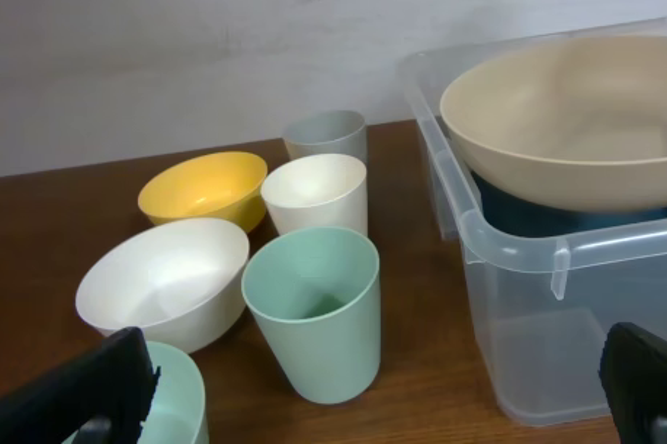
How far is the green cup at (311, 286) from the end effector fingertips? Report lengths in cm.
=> 20.8
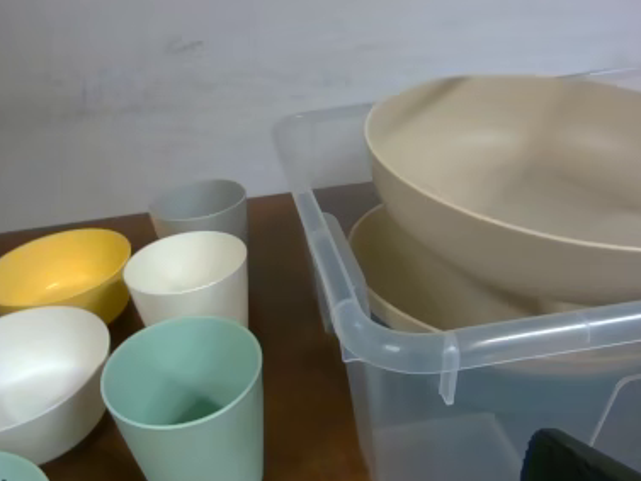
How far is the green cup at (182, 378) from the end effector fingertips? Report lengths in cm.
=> 20.6
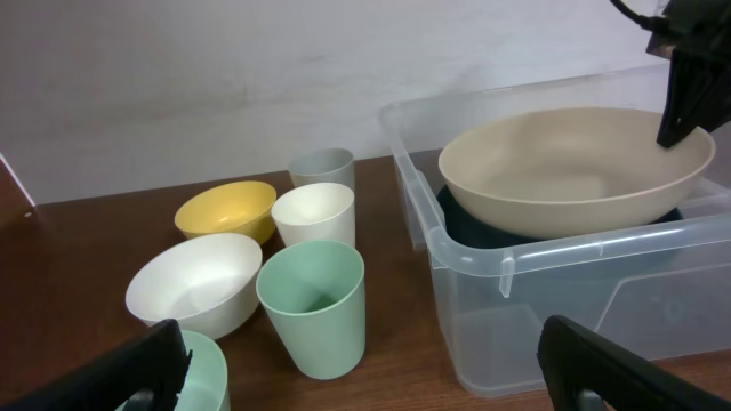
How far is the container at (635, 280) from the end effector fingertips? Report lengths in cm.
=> 16.8
